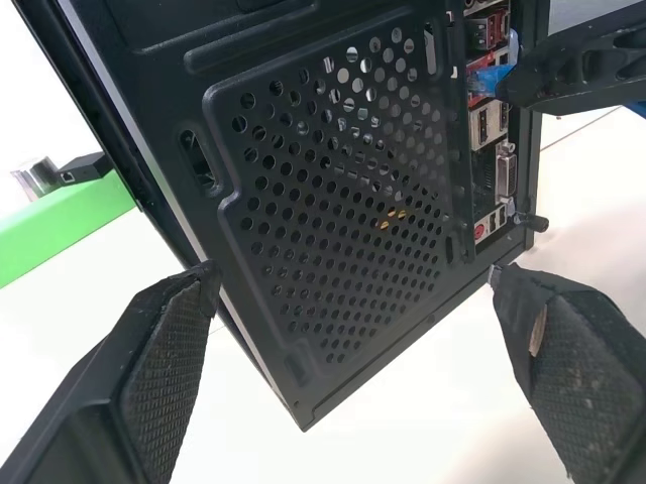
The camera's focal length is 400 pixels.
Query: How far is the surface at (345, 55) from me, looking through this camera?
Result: I'd estimate 138 millimetres.
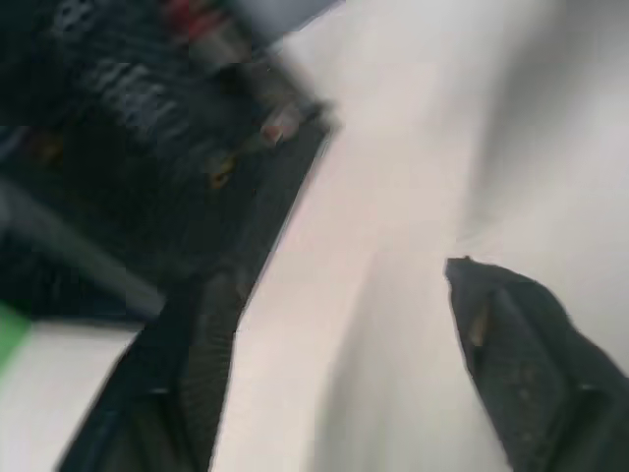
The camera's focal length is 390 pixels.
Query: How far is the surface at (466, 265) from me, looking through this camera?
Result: I'd estimate 89 millimetres.
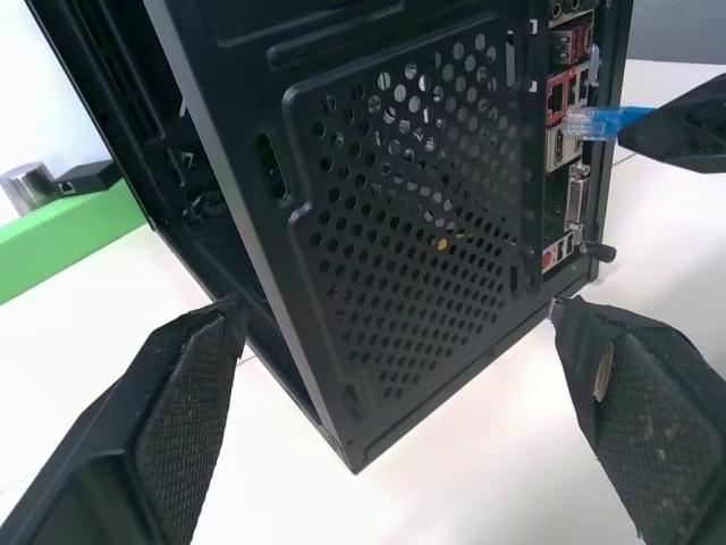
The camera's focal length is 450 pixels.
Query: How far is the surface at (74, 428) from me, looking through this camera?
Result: I'd estimate 60 millimetres.
